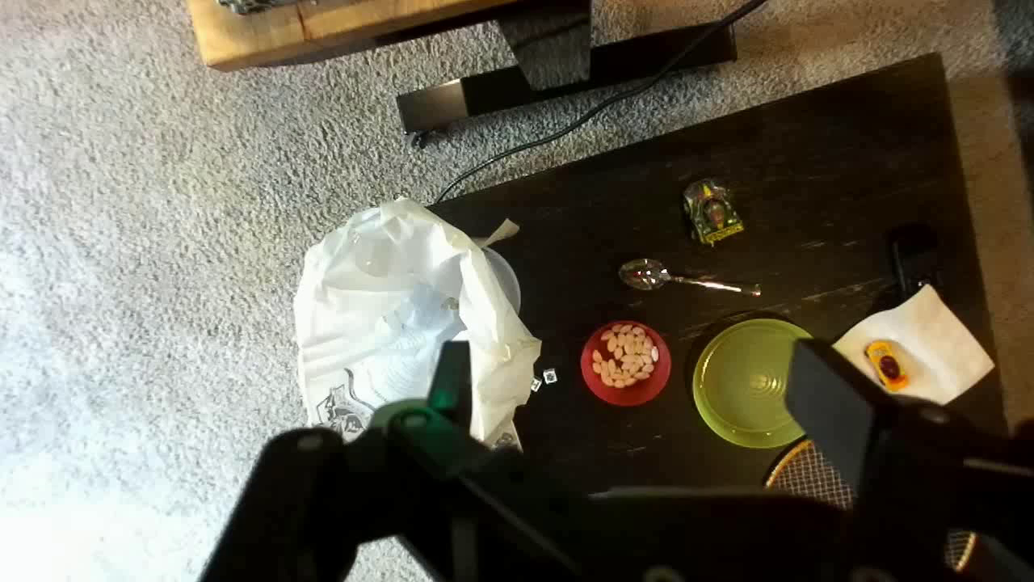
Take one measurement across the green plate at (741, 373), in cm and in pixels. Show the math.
Actual size ≈ 18.0 cm
Edge pixels: (745, 446), (754, 319)
Size in pixels = √((754 − 745)² + (446 − 319)²) = 127 px
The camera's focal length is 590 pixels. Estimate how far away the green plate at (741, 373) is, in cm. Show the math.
Distance from the camera = focal length × actual size ÷ size in pixels = 590 × 18.0 ÷ 127 = 83.6 cm
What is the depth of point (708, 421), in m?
0.84
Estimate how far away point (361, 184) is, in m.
1.29
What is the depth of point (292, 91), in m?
1.27
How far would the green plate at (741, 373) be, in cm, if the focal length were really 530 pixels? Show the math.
Distance from the camera = focal length × actual size ÷ size in pixels = 530 × 18.0 ÷ 127 = 75.1 cm
